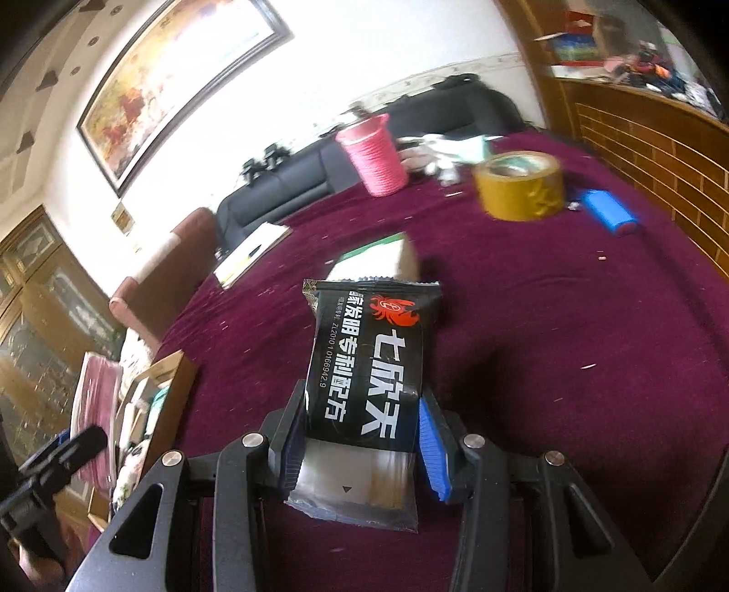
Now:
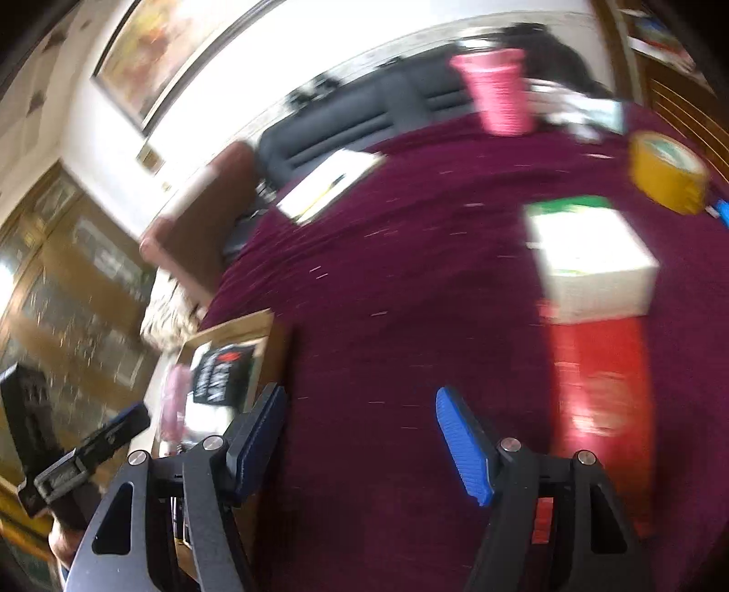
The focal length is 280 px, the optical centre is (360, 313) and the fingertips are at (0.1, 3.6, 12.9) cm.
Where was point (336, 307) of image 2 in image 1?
[225, 349]
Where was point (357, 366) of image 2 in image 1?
[226, 387]
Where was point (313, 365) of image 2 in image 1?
[204, 390]
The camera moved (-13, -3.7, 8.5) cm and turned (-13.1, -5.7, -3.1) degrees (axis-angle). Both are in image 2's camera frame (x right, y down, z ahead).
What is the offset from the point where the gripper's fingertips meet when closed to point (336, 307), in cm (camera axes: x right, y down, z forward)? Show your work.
Match in image 1: (225, 349)
Lens distortion: too large to triangulate
Depth by eye ≈ 29.8 cm
Right of the camera = (x − centre x) × depth / focal length = (336 − 360) × 29.8 / 280 = -2.6 cm
Down from the camera = (y − centre y) × depth / focal length = (307 − 313) × 29.8 / 280 = -0.6 cm
From the fingertips = (right, down, depth) − fingertips = (-2.6, -0.6, 29.8) − (0.1, 3.6, 12.9) = (-2.7, -4.2, 16.9) cm
Would closing now pinch that exact spot? no
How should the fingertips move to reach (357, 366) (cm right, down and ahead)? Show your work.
Match in image 1: (226, 387)
Lens distortion: too large to triangulate
Depth by eye ≈ 24.2 cm
Right of the camera = (x − centre x) × depth / focal length = (357 − 360) × 24.2 / 280 = -0.3 cm
Down from the camera = (y − centre y) × depth / focal length = (366 − 313) × 24.2 / 280 = 4.6 cm
From the fingertips = (right, down, depth) − fingertips = (-0.3, 4.6, 24.2) − (0.1, 3.6, 12.9) = (-0.4, 1.0, 11.3) cm
Would closing now pinch that exact spot? no
